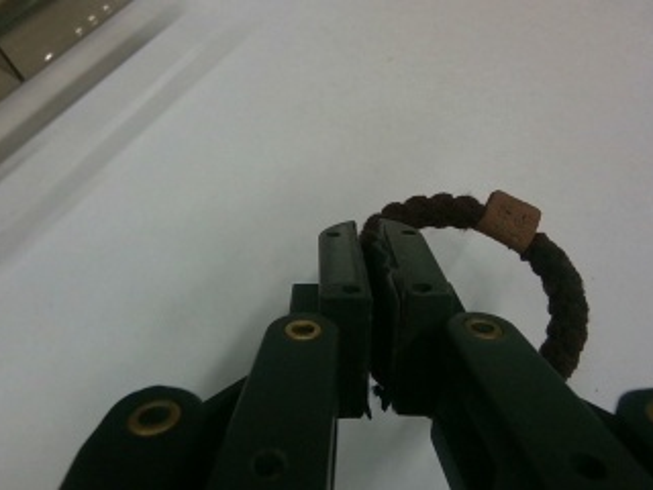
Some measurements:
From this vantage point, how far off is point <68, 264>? ~0.162 m
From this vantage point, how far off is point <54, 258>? ~0.163 m
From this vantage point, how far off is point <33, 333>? ~0.151 m
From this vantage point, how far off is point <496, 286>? ~0.159 m
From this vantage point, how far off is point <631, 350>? ~0.149 m
